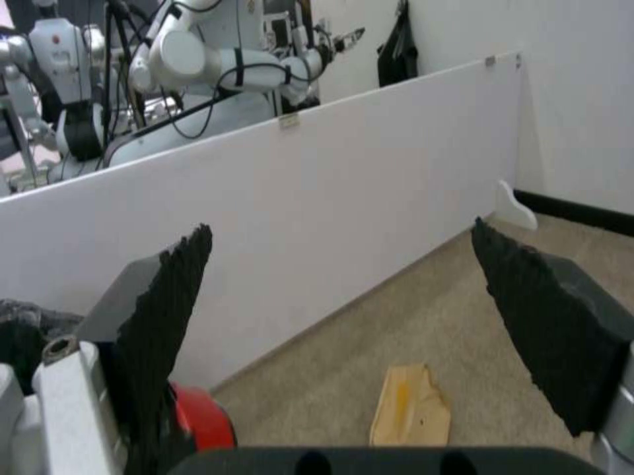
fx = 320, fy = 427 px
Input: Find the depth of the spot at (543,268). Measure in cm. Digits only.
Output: 9.0
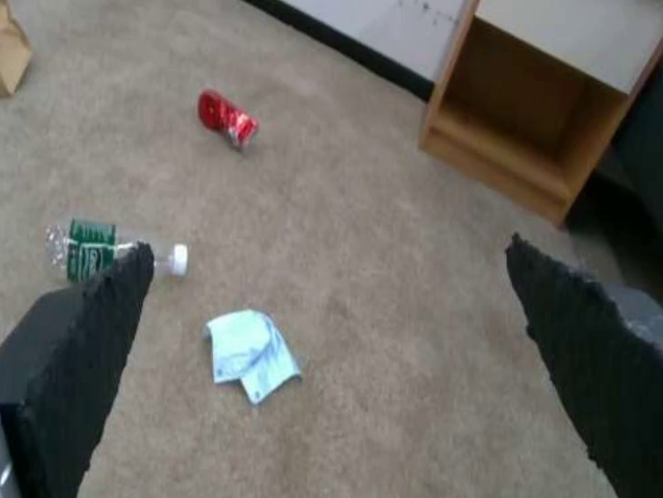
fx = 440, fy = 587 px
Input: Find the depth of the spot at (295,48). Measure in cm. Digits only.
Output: 132.7
